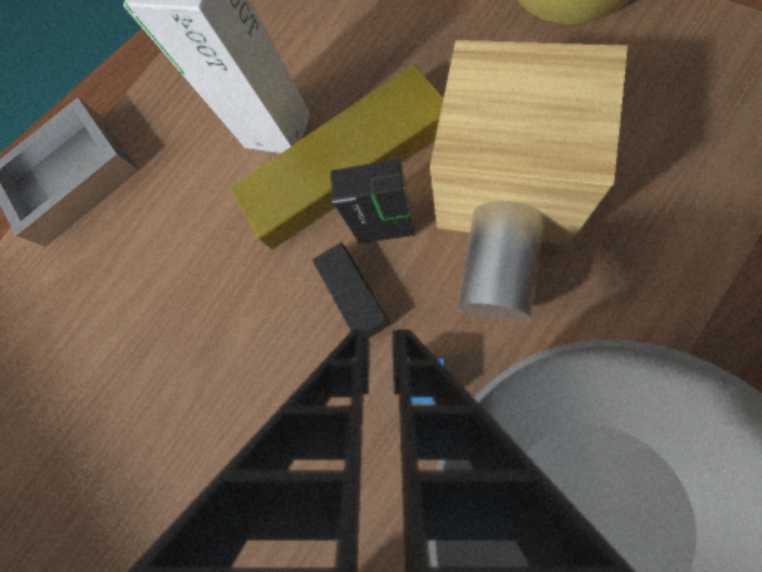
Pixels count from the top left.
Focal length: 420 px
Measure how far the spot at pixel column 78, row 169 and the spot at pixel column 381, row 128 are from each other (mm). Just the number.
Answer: 209
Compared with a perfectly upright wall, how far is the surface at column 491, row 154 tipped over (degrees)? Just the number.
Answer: 90
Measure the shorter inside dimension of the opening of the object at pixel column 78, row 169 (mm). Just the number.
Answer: 47
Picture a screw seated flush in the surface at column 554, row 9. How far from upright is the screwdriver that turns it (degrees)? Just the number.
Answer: 74
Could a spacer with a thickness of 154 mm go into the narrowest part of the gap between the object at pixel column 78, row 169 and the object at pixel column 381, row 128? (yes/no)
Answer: No.
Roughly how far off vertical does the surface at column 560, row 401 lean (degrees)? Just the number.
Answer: 52
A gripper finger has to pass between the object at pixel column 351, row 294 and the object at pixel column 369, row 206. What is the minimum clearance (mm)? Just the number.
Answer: 7
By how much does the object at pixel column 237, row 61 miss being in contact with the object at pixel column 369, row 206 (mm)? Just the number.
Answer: 60
